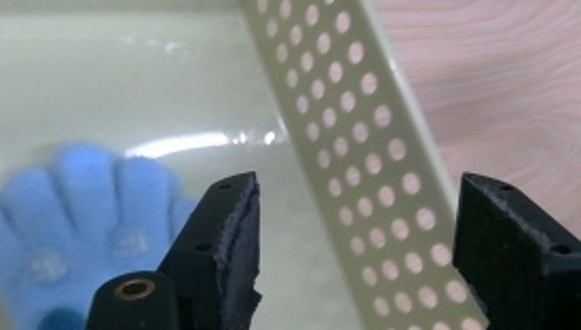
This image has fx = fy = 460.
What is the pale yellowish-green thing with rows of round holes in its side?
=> A plastic basket or bin
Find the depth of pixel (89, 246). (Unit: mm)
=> 169 millimeters
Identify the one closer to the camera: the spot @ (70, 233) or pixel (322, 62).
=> the spot @ (70, 233)
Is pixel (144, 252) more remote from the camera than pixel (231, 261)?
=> yes
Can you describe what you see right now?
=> I see my black gripper over a pale green container with a perforated side, with a soft blue object with rounded, finger-like lobes inside it and a light wood-grain surface outside.
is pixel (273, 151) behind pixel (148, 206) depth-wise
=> yes
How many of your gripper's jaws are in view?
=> Two
